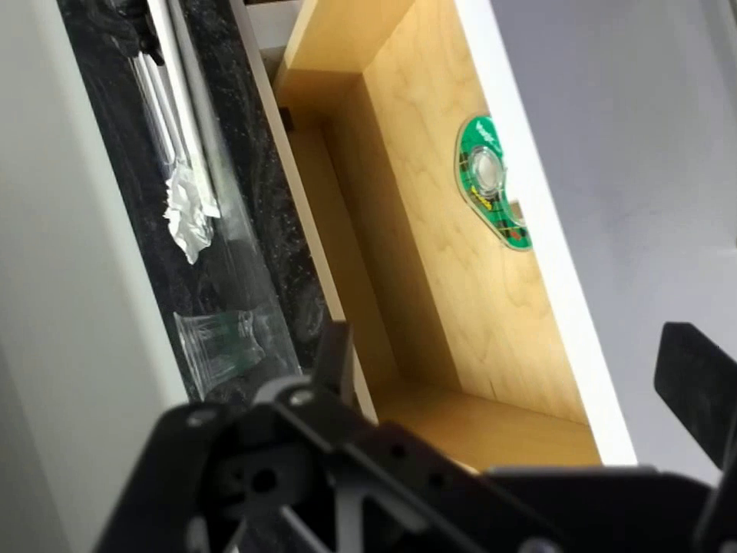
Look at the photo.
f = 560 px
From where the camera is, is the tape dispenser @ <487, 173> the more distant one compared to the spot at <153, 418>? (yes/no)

no

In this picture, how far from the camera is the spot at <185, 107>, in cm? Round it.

About 55 centimeters.

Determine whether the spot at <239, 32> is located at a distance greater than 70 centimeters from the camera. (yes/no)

no

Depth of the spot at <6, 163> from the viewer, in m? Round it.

The camera is 0.94 meters from the spot at <6, 163>.

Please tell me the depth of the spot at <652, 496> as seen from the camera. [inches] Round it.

The camera is 3 inches from the spot at <652, 496>.

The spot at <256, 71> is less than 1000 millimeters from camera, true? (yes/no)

yes

